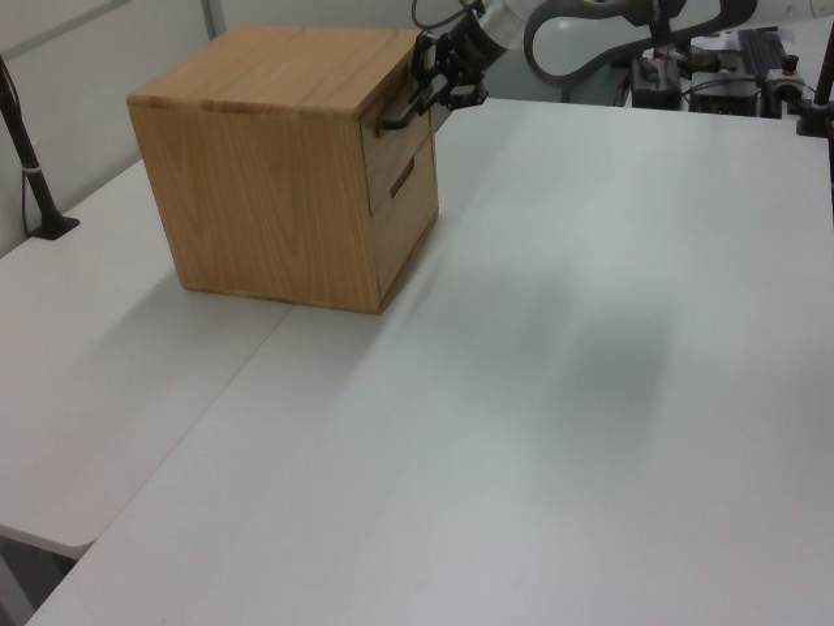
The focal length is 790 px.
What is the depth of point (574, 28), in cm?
91.3
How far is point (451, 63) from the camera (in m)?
1.131
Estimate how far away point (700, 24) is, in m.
0.870
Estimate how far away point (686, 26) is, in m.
0.876
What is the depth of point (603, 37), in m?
0.908
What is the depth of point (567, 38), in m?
0.918
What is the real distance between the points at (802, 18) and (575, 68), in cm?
25.0
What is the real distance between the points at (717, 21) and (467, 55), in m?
0.342
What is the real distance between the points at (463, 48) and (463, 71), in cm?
4.9
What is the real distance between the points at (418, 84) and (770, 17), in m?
0.487
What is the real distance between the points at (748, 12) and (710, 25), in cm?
4.0
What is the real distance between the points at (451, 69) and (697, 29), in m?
0.371
